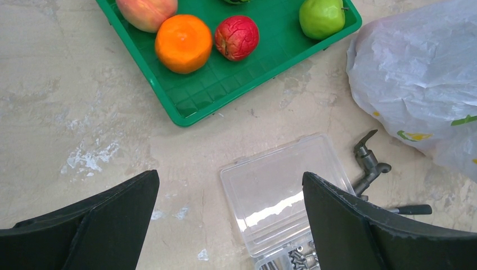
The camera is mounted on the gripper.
1. The crinkly white plastic bag @ (411, 68) within 20 centimeters of the fingers' ends? True or false?
false
2. Where is the green tray @ (193, 94) left-right relative to the gripper fingers, and how far (centimeters)? Reply in plain English.
Just about 6.9 centimeters left.
3. The green tray @ (193, 94): still ahead of the fingertips after they advance 34 centimeters in the direction they face? True or false?
false
